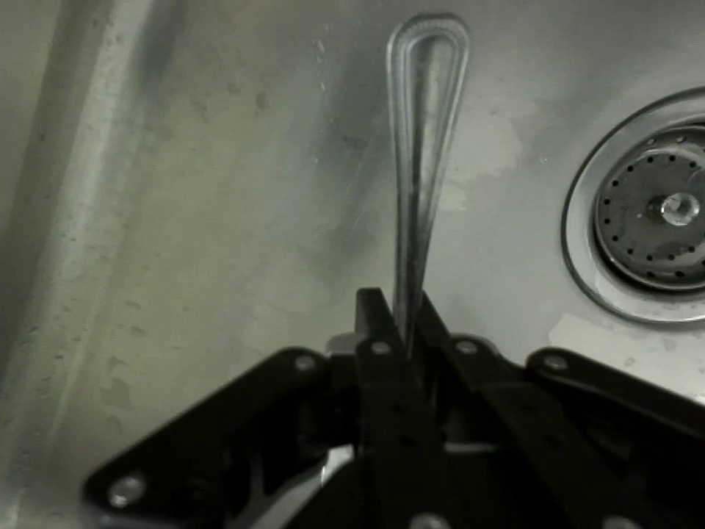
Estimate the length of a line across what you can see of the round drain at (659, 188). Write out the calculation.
Real span: about 10.9 cm
Edges: (659, 101), (659, 323)
Apparent span = 323 - 101 = 222 px
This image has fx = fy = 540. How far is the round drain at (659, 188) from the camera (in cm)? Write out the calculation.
Depth = focal length * real span / apparent span = 540 * 10.9 / 222 = 26.5 cm
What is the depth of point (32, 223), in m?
0.25
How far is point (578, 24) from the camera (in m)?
0.23
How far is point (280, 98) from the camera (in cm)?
24.3
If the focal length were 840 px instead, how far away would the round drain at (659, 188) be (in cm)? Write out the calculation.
Depth = focal length * real span / apparent span = 840 * 10.9 / 222 = 41.2 cm
